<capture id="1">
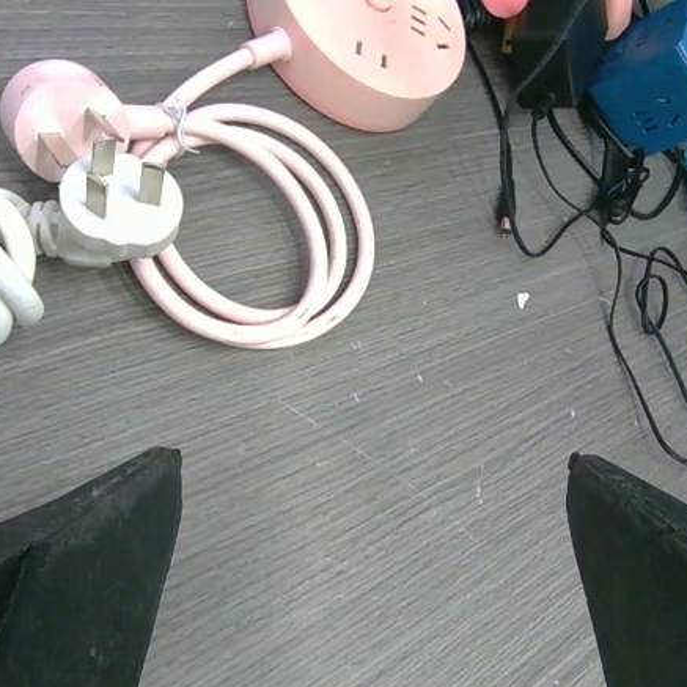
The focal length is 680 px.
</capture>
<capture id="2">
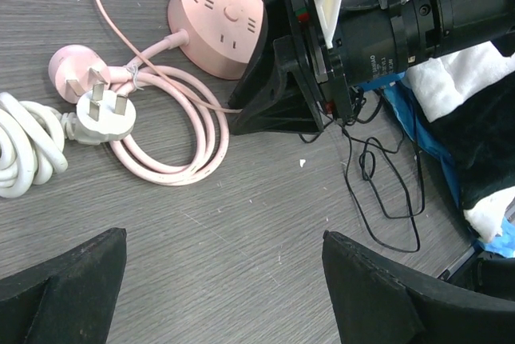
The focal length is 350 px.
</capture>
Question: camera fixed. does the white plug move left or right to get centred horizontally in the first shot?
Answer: Right.

